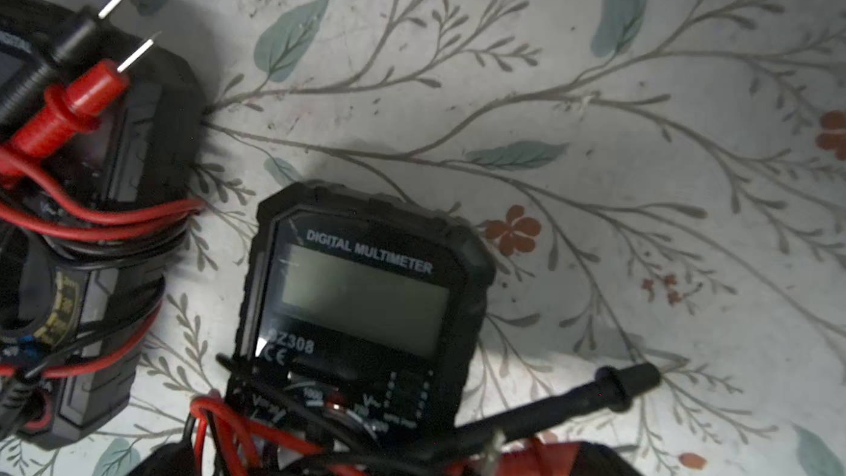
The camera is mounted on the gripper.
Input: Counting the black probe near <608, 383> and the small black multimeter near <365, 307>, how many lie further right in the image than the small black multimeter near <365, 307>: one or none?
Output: one
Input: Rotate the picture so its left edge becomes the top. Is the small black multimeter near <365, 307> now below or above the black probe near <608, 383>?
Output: above
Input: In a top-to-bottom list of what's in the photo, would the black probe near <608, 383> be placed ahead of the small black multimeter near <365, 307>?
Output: no
